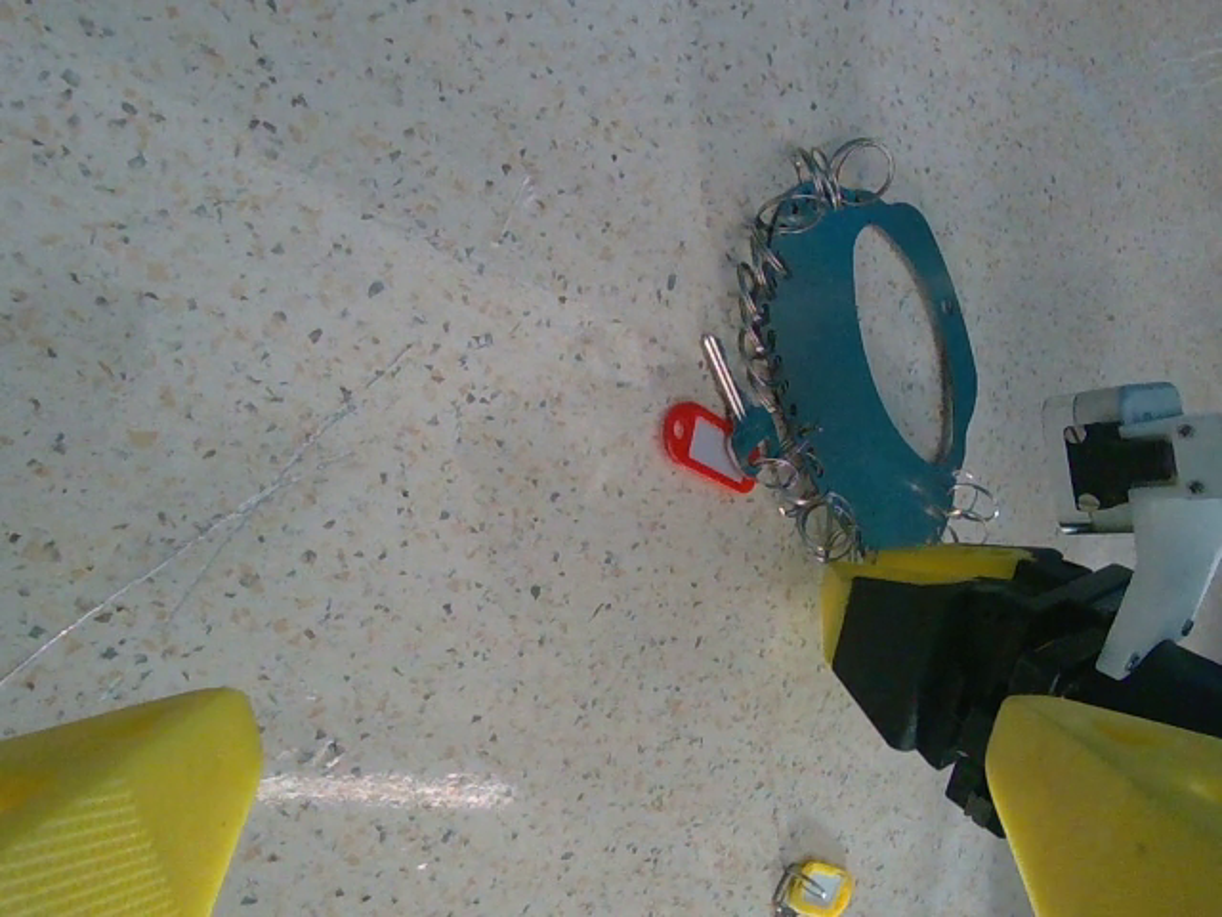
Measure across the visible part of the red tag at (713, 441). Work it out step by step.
Actual size ≈ 2.1 cm
Endpoints: (698, 473), (724, 418)
Apparent size = sqrt((724 - 698)^2 + (473 - 418)^2) = 61 px
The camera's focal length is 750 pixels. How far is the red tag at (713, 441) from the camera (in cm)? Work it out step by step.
Distance = focal length * actual size / apparent size = 750 * 2.1 / 61 = 25.8 cm
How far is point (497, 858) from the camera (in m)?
0.226
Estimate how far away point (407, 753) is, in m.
0.204
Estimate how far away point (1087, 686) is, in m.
0.202
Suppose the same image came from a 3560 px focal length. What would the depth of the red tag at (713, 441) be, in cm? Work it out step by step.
Distance = focal length * actual size / apparent size = 3560 * 2.1 / 61 = 122.6 cm
